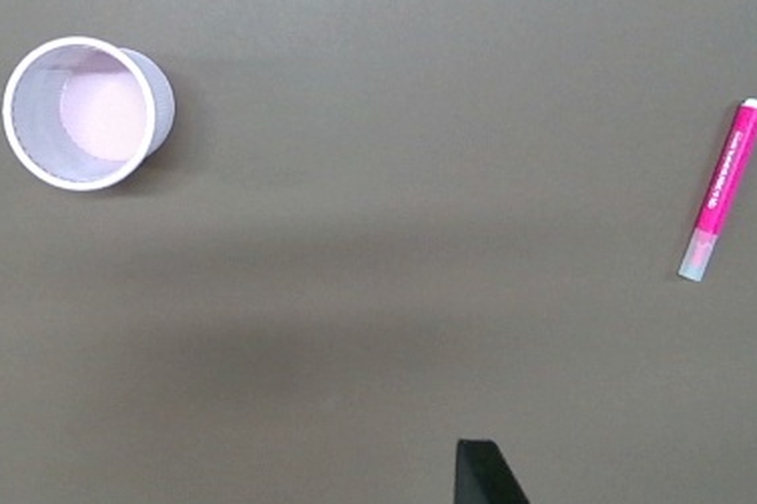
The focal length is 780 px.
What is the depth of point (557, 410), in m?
0.571
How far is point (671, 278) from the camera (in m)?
0.553
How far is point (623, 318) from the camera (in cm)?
55.8
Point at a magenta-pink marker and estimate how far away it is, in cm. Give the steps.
Position in the image: (737, 149)
Endpoints: (689, 277), (756, 98)
Size in pixels = sqrt((756 - 689)**2 + (277 - 98)**2) = 191 px
Physical size ~ 13.2 cm
Distance = focal length * physical size / size in pixels = 780 * 13.2 / 191 = 53.9 cm
